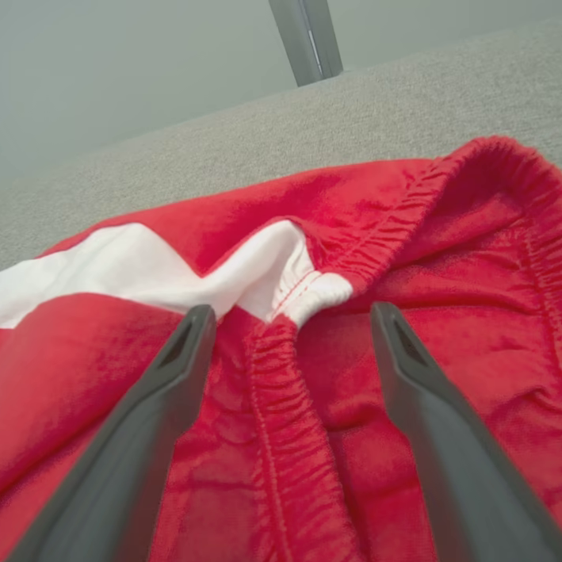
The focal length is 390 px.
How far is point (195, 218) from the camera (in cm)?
13.3
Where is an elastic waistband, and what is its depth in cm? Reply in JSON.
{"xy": [278, 341], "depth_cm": 10.7}
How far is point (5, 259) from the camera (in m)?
0.261
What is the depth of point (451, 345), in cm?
10.9
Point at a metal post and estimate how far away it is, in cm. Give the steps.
Location: (306, 40)
Opposite edges: (283, 43), (332, 29)
Size in pixels = √((332 − 283)² + (43 − 29)²) = 51 px
Real size ≈ 6.9 cm
Distance from the camera = focal length × real size ÷ size in pixels = 390 × 6.9 ÷ 51 = 52.8 cm
